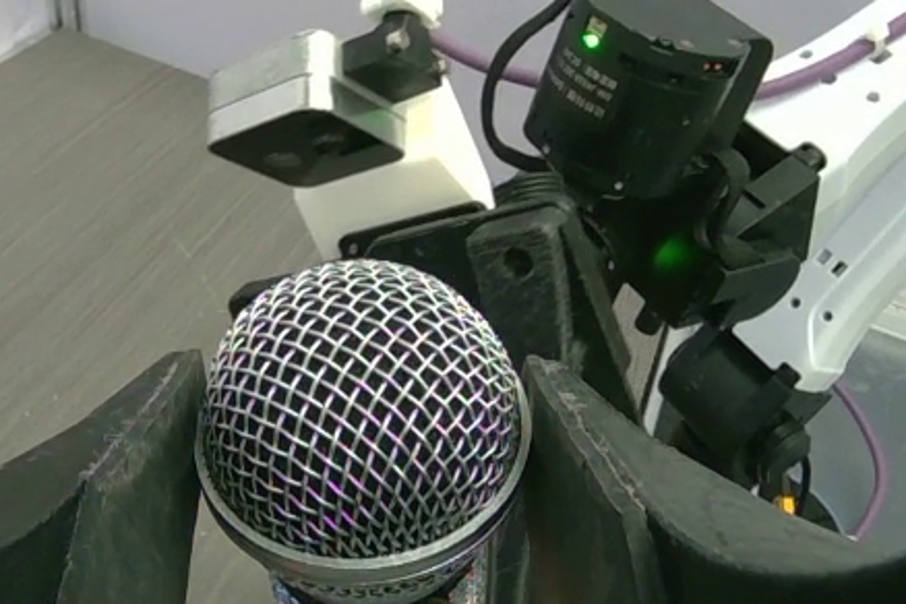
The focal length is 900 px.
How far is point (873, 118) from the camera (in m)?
0.346
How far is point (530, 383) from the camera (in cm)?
12.9
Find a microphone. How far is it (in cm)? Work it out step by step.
Position in the image: (363, 437)
Endpoints: (200, 484), (497, 529)
Size in pixels = sqrt((497 - 200)^2 + (529 - 484)^2) = 300 px
True size: about 4.3 cm
Distance from the camera = focal length * true size / size in pixels = 900 * 4.3 / 300 = 12.9 cm
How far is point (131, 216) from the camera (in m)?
0.760
